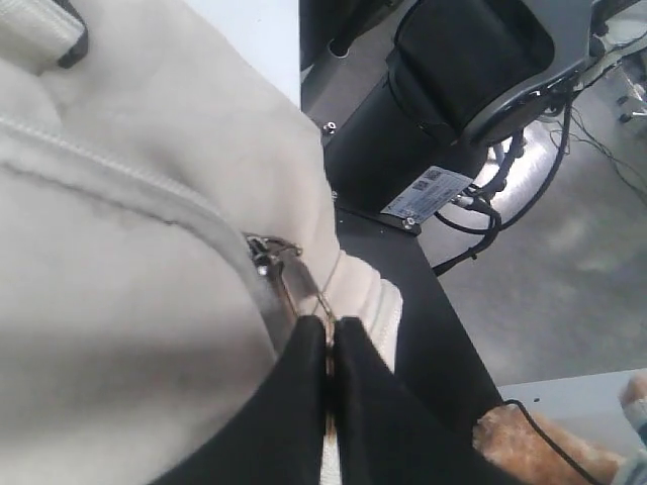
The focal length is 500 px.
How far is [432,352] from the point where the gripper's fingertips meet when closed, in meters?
0.28

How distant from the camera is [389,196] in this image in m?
0.36

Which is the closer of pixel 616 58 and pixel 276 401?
pixel 276 401

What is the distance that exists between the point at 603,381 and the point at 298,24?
0.45 metres

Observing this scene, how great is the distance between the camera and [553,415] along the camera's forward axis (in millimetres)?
470

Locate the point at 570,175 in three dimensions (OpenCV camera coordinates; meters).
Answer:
(1.462, -0.264, 2.950)

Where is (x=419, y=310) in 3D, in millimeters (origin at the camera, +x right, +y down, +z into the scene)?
(73, 68, 373)

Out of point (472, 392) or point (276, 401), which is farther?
point (472, 392)

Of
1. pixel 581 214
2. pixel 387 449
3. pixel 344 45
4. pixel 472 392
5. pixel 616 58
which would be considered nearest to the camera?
pixel 387 449

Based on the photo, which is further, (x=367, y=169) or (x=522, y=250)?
(x=522, y=250)

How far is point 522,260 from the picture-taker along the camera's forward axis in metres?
2.14

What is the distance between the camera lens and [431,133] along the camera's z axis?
31.2 centimetres

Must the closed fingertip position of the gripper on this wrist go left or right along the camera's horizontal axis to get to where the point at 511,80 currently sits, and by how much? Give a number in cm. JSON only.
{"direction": "right", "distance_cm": 10.3}

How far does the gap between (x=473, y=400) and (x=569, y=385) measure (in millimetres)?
141

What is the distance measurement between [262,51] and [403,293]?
0.796 feet

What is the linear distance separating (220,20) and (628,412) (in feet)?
1.43

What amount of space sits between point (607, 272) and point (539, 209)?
17.46 inches

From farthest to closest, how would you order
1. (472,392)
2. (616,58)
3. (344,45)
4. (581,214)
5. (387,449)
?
(581,214) > (616,58) > (344,45) > (472,392) > (387,449)

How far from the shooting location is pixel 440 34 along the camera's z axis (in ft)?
0.98

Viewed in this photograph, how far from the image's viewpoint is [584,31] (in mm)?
266

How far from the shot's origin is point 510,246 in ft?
7.07

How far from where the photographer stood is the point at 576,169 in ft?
10.04

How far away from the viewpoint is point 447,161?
33.4 centimetres

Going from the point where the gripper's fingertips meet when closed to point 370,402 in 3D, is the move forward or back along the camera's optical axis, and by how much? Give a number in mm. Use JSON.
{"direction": "back", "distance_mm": 40}

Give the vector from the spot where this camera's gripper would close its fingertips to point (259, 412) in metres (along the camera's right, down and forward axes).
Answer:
(-0.011, -0.002, -0.043)

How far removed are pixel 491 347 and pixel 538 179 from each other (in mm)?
1326

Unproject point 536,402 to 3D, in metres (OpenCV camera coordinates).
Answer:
(0.213, 0.181, 0.499)
